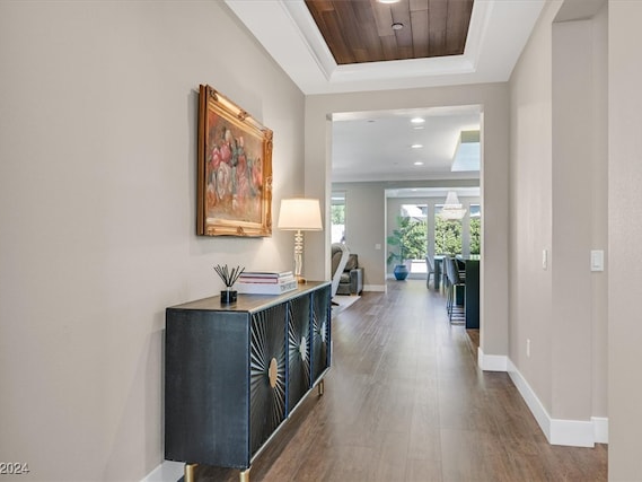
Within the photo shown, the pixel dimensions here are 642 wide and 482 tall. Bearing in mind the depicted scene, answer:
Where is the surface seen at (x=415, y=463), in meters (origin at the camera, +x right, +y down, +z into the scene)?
(0.49, 1.15, 2.30)

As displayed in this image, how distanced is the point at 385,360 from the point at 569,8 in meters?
3.16

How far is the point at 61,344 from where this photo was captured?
1.48 meters

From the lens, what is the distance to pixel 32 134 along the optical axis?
137cm

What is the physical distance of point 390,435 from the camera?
8.62ft

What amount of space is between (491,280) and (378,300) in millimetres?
4850

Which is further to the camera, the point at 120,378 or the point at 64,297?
the point at 120,378

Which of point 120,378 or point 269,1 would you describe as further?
point 269,1

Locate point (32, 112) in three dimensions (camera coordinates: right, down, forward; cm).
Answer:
(-88, -39, 137)

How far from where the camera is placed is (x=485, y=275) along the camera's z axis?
405 centimetres

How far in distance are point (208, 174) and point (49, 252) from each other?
104cm

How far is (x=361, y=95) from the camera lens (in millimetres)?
4285

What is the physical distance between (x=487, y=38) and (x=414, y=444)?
8.96ft

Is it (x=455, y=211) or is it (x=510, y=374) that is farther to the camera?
(x=455, y=211)

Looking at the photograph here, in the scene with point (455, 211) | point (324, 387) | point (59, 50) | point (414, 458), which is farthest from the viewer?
point (455, 211)

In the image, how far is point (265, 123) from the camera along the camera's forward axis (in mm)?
3335

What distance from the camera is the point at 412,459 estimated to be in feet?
7.65

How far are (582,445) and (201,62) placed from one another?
9.86 feet

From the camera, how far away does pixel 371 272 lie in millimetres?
10783

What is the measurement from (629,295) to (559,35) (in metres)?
1.84

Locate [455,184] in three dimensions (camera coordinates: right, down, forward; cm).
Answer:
(318, -134, 1053)

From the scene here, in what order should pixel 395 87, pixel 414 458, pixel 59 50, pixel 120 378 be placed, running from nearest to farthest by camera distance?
pixel 59 50 → pixel 120 378 → pixel 414 458 → pixel 395 87

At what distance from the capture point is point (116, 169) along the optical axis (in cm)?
174
